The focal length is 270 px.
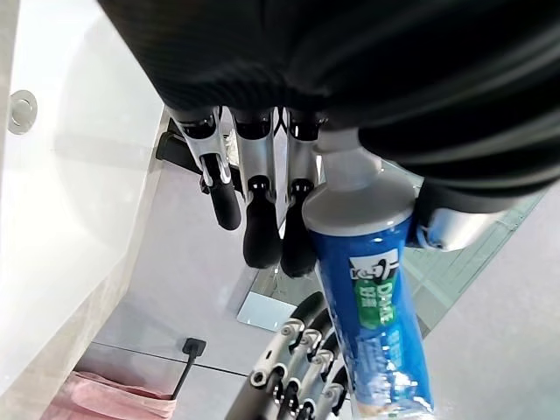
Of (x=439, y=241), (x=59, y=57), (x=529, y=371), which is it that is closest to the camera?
(x=439, y=241)

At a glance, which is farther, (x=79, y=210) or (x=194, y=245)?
(x=194, y=245)

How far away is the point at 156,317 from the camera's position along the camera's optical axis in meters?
0.78

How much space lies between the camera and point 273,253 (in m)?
0.12

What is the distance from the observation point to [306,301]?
20.6 cm

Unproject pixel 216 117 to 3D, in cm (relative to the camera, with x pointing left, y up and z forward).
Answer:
(2.9, 4.5, 11.2)

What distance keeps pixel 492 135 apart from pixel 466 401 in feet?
4.12

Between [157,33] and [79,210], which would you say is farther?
[79,210]

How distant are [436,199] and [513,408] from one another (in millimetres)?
1378

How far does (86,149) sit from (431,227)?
519 millimetres

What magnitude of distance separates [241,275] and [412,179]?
27.19 inches

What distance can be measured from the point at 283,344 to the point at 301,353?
0.50 inches

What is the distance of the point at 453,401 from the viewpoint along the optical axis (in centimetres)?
94.5

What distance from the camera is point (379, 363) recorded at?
0.424 ft

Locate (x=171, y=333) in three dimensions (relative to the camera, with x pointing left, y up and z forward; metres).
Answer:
(0.347, -0.327, 0.820)

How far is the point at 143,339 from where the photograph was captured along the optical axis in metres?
0.82

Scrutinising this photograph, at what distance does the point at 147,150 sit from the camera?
464 mm

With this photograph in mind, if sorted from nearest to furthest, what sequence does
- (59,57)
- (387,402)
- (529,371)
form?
(387,402), (59,57), (529,371)

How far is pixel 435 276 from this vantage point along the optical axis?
757mm

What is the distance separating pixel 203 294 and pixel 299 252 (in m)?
0.72

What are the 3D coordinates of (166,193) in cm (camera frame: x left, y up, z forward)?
(27.5, 7.4, 62.1)

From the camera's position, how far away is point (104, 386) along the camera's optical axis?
792 mm

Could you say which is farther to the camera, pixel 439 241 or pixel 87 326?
pixel 87 326
